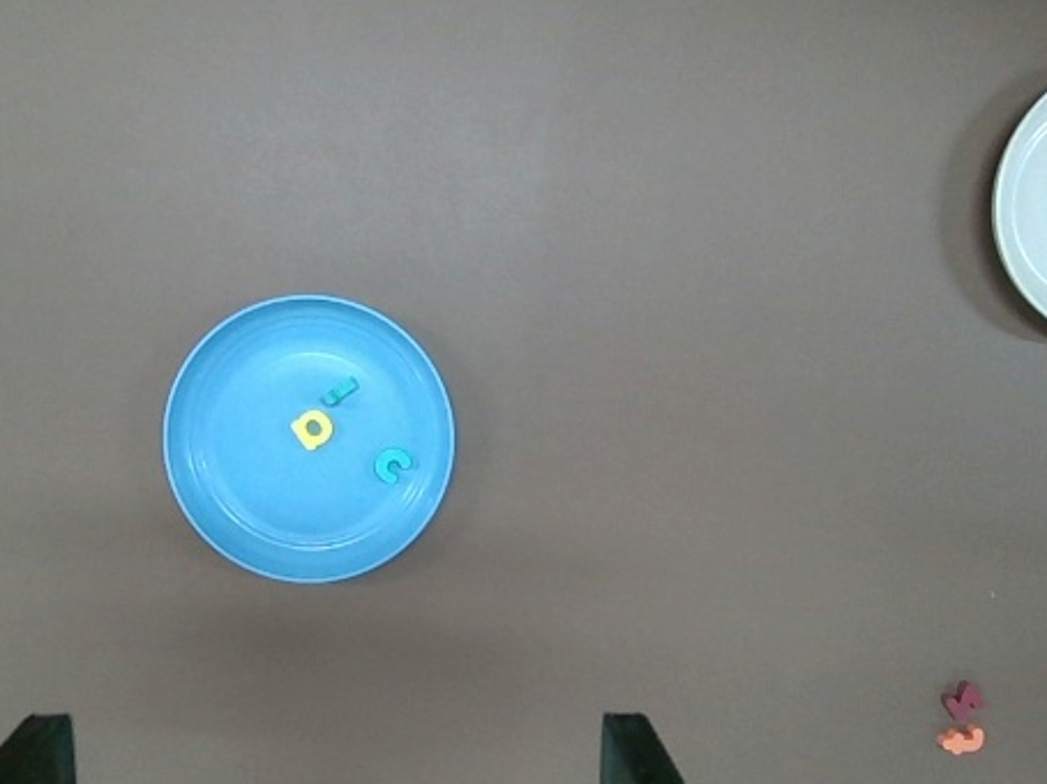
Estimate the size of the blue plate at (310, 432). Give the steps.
Real size ~ 19.7 cm
Edge pixels: (164, 439), (453, 439)
Size in the image = 453 - 164 = 289 px
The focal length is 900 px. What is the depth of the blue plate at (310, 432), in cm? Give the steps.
Distance = focal length * real size / size in the image = 900 * 19.7 / 289 = 61.3 cm
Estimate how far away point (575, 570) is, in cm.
64.6
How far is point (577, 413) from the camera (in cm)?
63.6
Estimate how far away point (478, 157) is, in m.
0.617
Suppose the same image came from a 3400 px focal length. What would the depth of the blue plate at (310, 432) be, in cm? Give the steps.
Distance = focal length * real size / size in the image = 3400 * 19.7 / 289 = 231.8 cm
